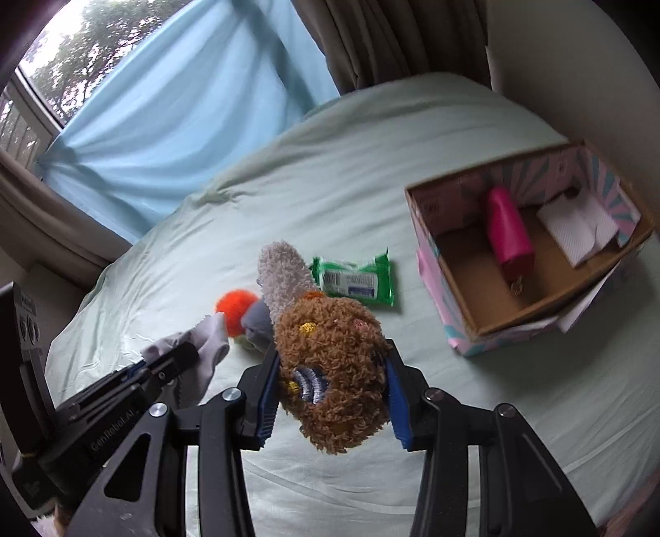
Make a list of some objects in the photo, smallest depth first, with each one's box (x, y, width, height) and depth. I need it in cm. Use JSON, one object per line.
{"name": "pink pouch", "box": [483, 186, 52, 108], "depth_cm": 20.7}
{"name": "green wipes packet", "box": [311, 251, 83, 55], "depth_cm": 30.5}
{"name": "orange pom-pom toy", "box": [215, 289, 44, 49], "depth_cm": 33.4}

